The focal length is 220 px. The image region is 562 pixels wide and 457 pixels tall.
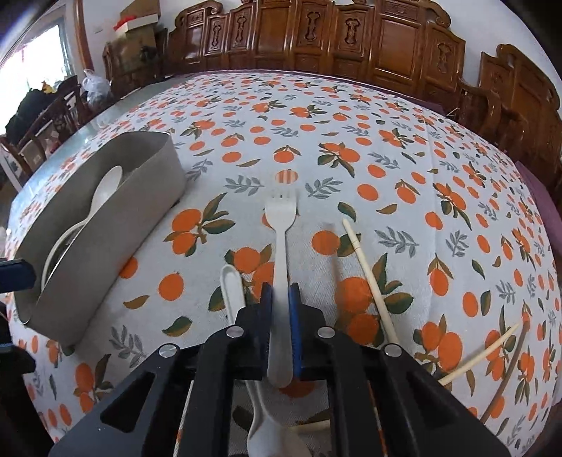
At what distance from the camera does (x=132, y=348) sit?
10.7cm

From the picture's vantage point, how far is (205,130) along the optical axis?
0.879 feet

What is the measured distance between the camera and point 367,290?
131 millimetres

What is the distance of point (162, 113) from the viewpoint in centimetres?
35.1

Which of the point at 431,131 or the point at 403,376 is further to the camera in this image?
the point at 431,131

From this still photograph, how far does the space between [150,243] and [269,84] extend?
0.441 m

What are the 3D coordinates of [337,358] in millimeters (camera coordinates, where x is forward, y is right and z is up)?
(65, 20, -42)

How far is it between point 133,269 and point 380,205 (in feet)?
0.701

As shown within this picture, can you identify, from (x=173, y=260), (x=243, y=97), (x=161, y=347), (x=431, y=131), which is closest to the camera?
(x=161, y=347)

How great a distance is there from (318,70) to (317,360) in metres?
1.280

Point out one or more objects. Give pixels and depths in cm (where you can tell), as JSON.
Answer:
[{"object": "pale chopstick", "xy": [369, 274], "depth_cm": 13.2}, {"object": "white spoon", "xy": [234, 288], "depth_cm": 13.4}, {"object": "white plastic fork", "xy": [281, 229], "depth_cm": 16.1}, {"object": "orange-patterned tablecloth", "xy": [386, 148], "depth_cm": 23.2}, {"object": "carved wooden chairs", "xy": [351, 39]}]

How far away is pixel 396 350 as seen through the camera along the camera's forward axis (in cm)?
6.6

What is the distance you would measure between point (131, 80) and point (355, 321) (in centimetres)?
203.8

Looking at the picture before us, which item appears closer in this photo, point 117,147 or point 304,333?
point 304,333

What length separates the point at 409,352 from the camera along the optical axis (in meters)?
0.103

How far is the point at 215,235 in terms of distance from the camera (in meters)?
0.159

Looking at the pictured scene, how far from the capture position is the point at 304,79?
1.428 feet

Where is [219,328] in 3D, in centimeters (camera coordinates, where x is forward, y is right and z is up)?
(11.9, -3.7, -5.5)
